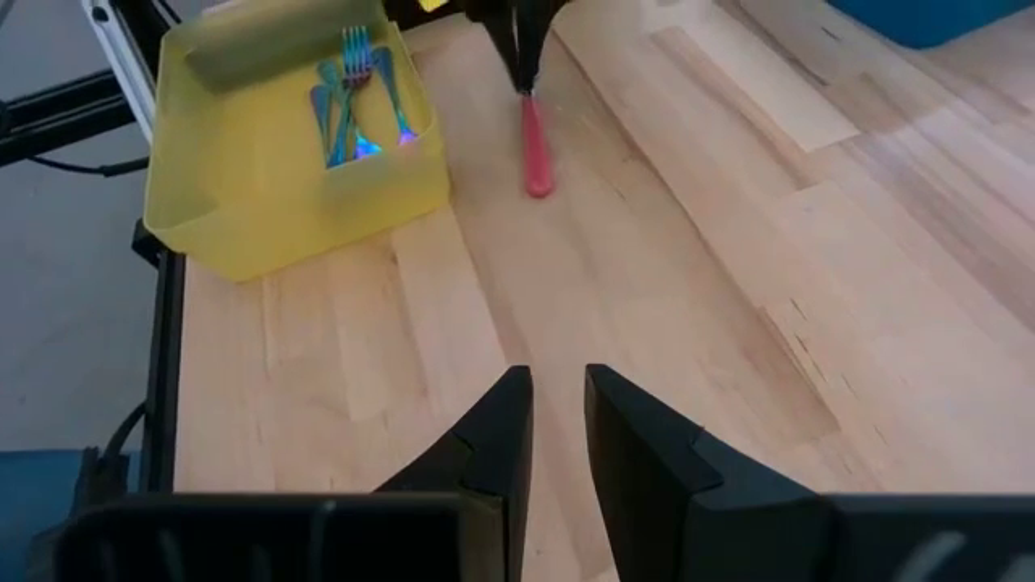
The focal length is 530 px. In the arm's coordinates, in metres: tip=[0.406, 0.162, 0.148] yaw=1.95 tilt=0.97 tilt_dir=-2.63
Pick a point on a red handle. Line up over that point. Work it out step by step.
Red handle: pixel (537, 154)
Going straight down, the gripper lands at: (600, 531)
Gap right in the image ≈ -0.024 m
Gap up in the image ≈ 0.252 m
Image right, in the arm's axes = (cos(yaw), sin(yaw)) = (cos(1.95), sin(1.95)) = (-0.370, 0.929)
Image up, in the arm's axes = (-sin(yaw), cos(yaw)) = (-0.929, -0.370)
Move = gap right × image right + gap up × image up = -0.024 × (-0.370, 0.929) + 0.252 × (-0.929, -0.370) = (-0.225, -0.116) m
Target = tip + move = (0.406, 0.162) + (-0.225, -0.116) = (0.181, 0.046) m
Length of the move = √((-0.225)² + (-0.116)²) = 0.253 m
Already lined up (within 0.02 m)? 0.253 ≥ 0.02, so no
